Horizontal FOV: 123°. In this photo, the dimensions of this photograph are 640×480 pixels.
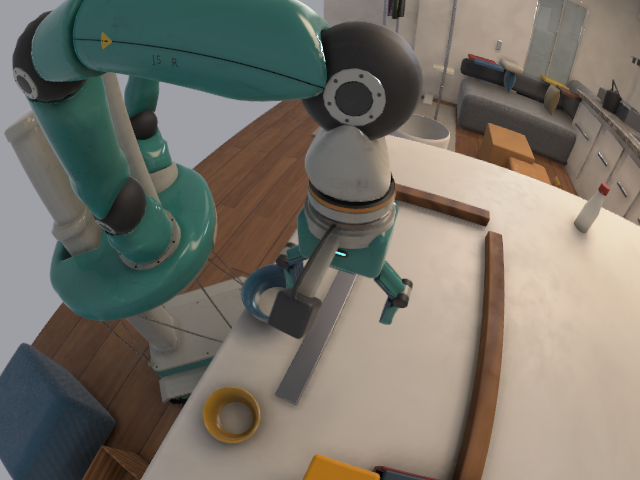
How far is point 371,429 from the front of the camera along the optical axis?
0.963 ft

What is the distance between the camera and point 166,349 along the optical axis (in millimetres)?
1038

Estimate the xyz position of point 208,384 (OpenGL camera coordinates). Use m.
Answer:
(-0.141, -0.182, -0.328)

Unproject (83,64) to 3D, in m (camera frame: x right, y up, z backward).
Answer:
(-0.167, 0.124, -0.137)

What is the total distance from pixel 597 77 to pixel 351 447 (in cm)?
489.2

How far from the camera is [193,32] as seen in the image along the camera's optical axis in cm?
11.7

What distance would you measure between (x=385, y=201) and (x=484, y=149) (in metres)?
2.69

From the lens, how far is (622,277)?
0.42 metres

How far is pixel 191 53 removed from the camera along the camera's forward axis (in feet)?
0.41

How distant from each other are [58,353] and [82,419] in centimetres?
71.2

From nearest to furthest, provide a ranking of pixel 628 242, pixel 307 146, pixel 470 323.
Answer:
pixel 470 323 → pixel 628 242 → pixel 307 146

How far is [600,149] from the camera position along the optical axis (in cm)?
181.2

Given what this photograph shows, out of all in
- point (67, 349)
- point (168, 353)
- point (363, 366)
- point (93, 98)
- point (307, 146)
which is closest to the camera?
point (93, 98)

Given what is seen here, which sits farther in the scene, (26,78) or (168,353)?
(168,353)

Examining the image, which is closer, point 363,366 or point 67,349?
point 363,366

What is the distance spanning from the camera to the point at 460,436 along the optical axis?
0.28 metres

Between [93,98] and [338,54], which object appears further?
[93,98]

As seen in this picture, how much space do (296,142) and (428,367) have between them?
2.55 m

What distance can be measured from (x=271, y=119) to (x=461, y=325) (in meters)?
3.08

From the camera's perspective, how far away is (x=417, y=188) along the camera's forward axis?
0.60 meters

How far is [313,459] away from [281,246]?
1560 mm

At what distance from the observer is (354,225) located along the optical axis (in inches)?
7.78

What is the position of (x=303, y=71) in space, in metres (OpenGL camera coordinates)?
(-0.008, 0.080, -0.125)
